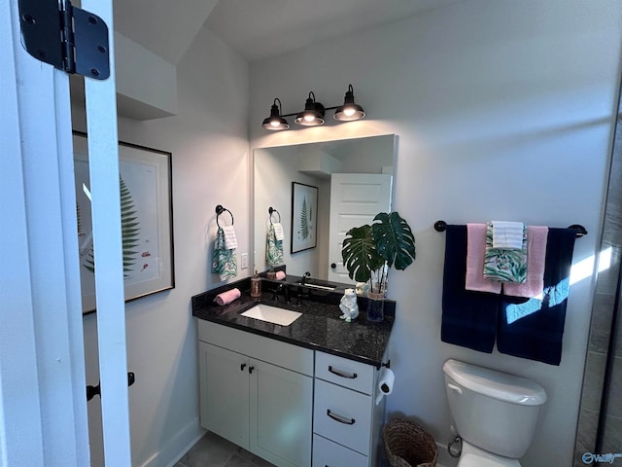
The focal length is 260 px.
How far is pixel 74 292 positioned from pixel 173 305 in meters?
1.29

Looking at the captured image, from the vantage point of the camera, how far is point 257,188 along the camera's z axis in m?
2.07

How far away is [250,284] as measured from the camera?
2.12 m

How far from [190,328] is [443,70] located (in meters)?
2.18

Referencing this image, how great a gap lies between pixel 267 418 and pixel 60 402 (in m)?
1.40

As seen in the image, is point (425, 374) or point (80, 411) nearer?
point (80, 411)

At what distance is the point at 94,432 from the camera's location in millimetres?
1198

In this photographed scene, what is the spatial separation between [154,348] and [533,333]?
202cm

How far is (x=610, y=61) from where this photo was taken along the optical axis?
1.20 m

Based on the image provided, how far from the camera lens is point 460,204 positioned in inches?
58.7

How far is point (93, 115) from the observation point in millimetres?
416

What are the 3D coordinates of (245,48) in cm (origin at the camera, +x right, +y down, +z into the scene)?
(-46, -131, 184)

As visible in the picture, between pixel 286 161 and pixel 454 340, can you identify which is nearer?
pixel 454 340

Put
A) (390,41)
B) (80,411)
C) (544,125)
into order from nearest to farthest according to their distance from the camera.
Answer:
(80,411) < (544,125) < (390,41)

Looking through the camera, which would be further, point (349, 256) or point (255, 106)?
point (255, 106)

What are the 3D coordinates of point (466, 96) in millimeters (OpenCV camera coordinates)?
(854, -752, 1438)

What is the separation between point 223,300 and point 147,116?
1167 millimetres

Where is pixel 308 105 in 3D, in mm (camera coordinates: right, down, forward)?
(-16, -838, 1712)

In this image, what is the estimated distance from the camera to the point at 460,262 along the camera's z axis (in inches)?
57.0

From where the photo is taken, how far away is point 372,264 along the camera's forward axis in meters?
1.54

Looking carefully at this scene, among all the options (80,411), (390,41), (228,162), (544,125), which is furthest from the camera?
(228,162)

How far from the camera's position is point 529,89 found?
4.34ft

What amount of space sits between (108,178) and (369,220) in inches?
57.3
